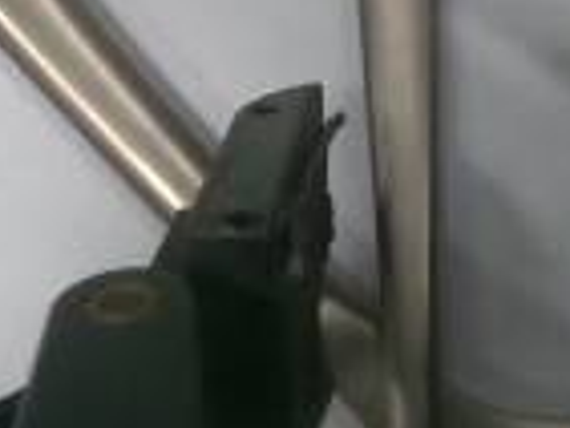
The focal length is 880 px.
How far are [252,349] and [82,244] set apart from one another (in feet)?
0.192

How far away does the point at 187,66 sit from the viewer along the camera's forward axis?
12.9cm

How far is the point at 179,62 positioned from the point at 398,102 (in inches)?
1.31

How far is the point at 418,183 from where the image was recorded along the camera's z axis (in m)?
0.117

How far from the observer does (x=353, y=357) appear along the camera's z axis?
0.118 metres

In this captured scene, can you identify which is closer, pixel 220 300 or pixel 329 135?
pixel 220 300

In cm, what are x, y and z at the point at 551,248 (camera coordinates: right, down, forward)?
(3.7, 0.5, 12.0)

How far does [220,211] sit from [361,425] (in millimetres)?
52

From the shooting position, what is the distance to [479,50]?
0.124m

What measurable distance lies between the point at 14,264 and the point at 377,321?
0.169 feet

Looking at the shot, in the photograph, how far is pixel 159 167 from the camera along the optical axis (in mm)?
124

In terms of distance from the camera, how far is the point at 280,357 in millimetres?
75

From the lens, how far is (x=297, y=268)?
0.257 feet

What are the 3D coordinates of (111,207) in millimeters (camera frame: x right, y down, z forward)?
(-24, -1, 127)

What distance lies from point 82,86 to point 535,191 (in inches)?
2.59

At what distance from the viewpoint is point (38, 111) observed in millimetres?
130

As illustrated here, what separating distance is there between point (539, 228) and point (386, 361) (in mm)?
28

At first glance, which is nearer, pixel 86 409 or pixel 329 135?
pixel 86 409

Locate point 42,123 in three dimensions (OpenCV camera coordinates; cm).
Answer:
(-3.4, -1.3, 13.0)

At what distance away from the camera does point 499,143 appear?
12.2cm
